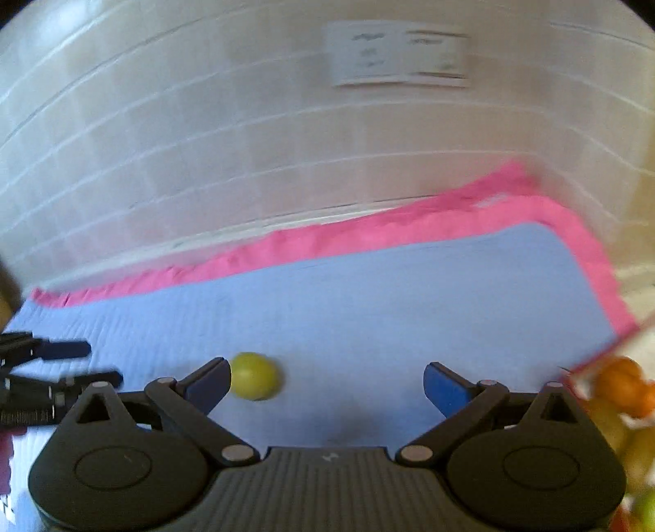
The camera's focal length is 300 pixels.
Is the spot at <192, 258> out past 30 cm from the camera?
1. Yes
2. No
1
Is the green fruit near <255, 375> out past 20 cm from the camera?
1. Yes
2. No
1
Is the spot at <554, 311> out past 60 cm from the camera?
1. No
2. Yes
1
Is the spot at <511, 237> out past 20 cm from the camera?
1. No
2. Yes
2
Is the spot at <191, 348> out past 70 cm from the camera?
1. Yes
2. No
2
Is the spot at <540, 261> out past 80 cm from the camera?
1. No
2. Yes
1
